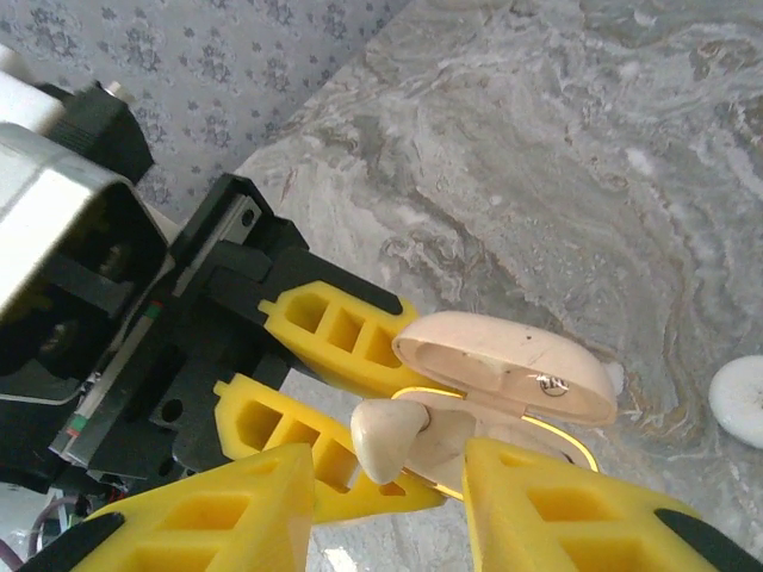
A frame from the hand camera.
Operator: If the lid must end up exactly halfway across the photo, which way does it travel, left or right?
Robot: left
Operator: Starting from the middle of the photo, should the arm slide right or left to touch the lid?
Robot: right
